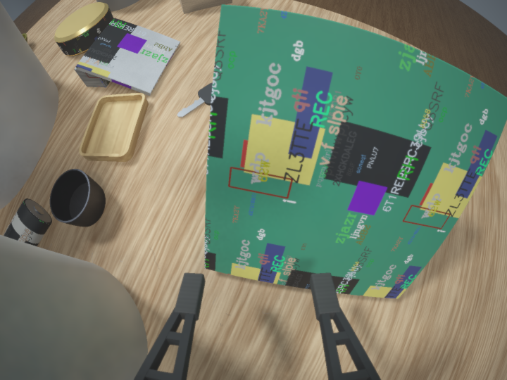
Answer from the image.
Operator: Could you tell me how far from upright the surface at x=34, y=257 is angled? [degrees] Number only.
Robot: 3
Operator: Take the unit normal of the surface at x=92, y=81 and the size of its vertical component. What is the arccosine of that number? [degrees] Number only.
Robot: 90
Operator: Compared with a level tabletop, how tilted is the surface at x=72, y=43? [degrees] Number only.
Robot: 89
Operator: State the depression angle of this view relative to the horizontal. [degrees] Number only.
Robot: 72
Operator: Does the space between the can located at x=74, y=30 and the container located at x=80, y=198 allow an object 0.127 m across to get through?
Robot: yes
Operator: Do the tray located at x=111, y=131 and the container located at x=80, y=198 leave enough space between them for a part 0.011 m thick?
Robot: yes
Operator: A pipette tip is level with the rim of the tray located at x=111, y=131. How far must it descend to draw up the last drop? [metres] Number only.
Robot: 0.008
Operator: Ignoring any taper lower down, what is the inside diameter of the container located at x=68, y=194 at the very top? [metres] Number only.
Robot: 0.040
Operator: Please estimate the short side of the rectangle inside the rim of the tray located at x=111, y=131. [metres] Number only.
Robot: 0.049
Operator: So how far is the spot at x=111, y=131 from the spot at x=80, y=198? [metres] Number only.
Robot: 0.066
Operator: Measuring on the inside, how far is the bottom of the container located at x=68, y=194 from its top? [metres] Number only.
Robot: 0.024
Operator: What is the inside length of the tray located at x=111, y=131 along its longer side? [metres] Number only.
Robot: 0.060
